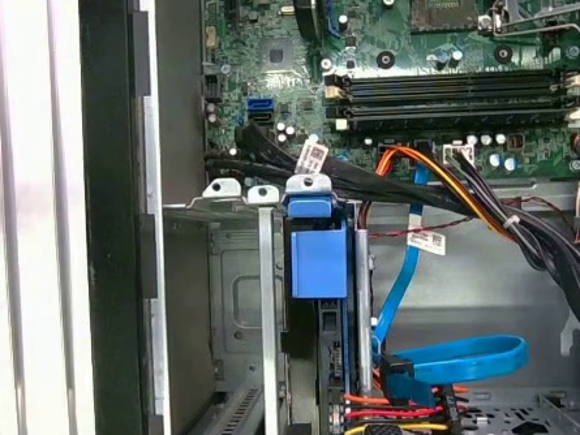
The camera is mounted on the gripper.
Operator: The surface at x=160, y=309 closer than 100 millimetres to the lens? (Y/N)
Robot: N
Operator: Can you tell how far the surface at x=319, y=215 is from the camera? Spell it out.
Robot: one hundred ninety-eight millimetres
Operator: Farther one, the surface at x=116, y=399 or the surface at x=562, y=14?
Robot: the surface at x=562, y=14
